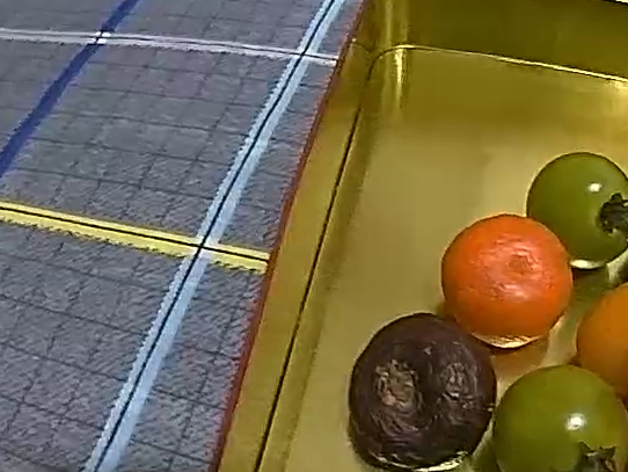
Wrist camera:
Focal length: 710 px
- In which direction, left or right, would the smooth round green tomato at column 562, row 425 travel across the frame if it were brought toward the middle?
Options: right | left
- left
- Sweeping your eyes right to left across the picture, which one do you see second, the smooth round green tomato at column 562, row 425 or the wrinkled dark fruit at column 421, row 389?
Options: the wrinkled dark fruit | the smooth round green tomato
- the wrinkled dark fruit
